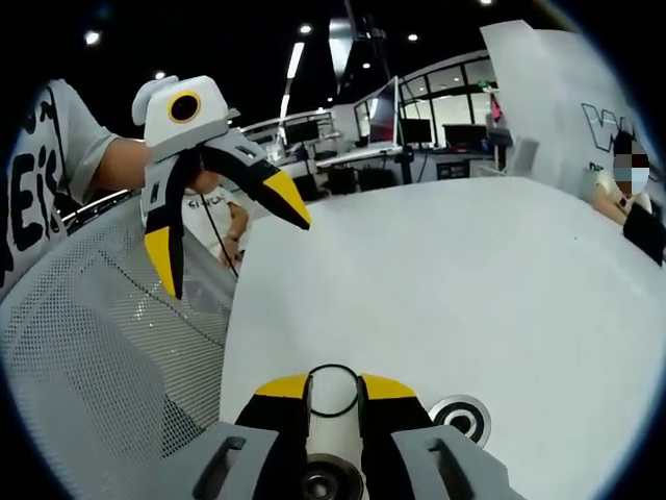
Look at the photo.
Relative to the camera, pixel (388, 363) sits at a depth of 15.0 centimetres.
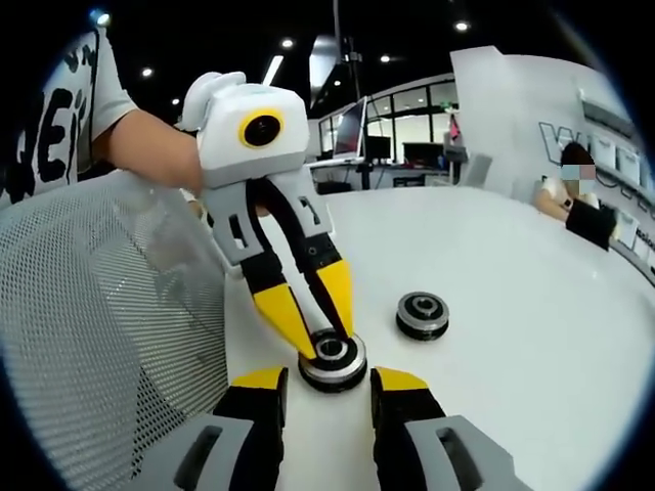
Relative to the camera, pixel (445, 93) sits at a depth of 216.4 centimetres.
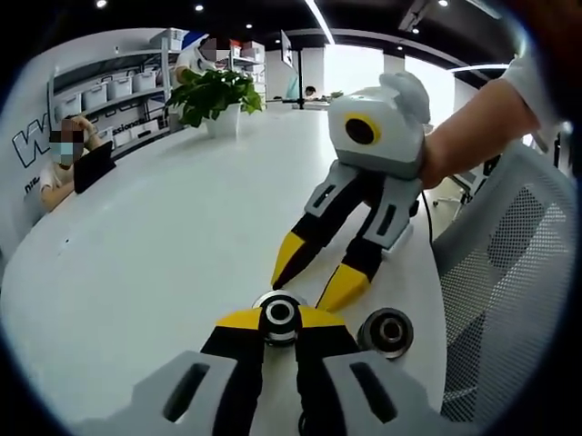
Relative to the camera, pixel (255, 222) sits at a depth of 23.7 centimetres.
